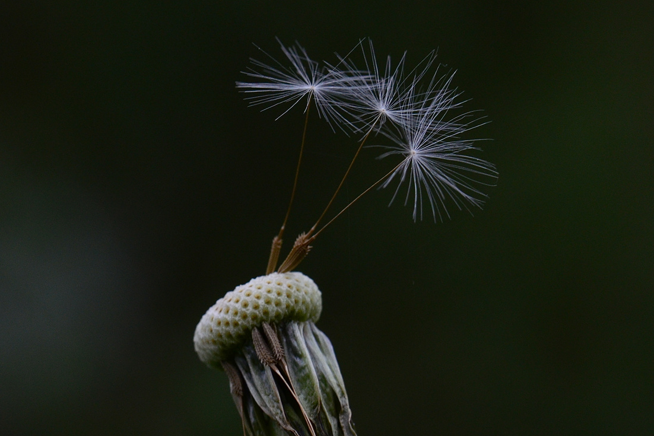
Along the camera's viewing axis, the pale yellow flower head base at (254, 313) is 2.6in out.
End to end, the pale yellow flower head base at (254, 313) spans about 0.4in.
